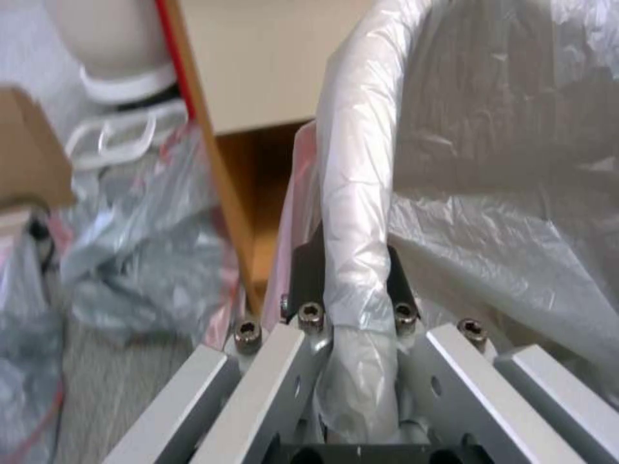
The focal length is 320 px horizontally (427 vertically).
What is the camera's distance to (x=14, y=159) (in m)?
0.682

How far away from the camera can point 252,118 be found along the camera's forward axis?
1.142 feet

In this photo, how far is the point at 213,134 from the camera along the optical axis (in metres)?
0.356

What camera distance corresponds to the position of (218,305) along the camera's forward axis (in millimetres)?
381

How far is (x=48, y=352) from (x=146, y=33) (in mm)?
619

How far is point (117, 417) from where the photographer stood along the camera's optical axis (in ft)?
1.549

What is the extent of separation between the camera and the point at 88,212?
0.571m

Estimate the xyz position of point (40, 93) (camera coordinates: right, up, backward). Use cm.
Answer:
(-94.6, 36.4, -109.6)

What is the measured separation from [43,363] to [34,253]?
0.654 ft

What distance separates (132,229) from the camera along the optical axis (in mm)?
420

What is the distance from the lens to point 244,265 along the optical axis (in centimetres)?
46.7

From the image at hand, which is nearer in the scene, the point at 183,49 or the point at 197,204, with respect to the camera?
the point at 183,49

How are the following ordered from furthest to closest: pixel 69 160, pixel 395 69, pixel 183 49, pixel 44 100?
pixel 44 100 → pixel 69 160 → pixel 183 49 → pixel 395 69

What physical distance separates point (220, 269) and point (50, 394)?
1.072 feet

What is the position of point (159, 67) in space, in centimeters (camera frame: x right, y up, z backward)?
(-42.4, 34.6, -88.2)

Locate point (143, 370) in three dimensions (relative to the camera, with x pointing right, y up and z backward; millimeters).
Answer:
(-271, -169, -509)

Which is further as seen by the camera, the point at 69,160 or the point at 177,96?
the point at 177,96

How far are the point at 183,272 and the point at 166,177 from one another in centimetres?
14.0

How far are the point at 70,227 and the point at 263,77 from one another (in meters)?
0.547

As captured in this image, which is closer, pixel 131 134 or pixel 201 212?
pixel 201 212

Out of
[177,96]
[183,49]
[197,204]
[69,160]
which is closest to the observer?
[183,49]

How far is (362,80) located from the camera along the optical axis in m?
0.113

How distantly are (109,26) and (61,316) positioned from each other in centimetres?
55.5
